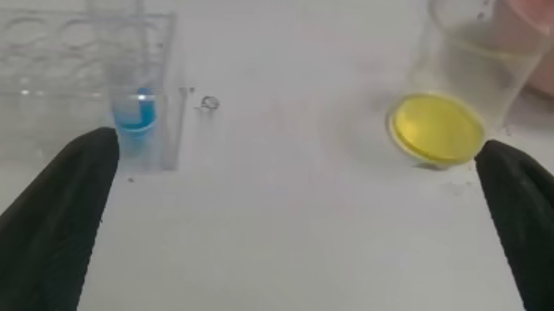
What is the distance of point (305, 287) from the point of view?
294 mm

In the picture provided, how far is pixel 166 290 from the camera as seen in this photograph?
11.24 inches

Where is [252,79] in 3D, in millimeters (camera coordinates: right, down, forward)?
(-21, -63, 410)

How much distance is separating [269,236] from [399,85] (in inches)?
7.36

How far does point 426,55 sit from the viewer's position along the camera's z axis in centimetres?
33.3

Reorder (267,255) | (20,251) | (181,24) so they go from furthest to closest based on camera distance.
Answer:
(181,24), (267,255), (20,251)

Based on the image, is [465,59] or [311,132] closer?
[465,59]

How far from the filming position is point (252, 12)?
0.470 m

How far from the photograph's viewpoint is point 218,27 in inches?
17.72

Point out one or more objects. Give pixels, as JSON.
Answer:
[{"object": "beaker", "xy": [441, 121]}]

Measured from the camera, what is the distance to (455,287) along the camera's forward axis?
30.2cm

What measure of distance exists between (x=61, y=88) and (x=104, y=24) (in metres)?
0.110

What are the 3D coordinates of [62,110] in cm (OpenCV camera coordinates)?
(-16.1, -3.3, 36.2)

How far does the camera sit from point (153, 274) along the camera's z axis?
11.46 inches

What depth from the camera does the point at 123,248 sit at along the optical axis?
0.301 meters

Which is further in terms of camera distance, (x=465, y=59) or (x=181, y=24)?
(x=181, y=24)

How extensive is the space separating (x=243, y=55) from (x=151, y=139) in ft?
0.441

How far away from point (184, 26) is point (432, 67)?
0.229m
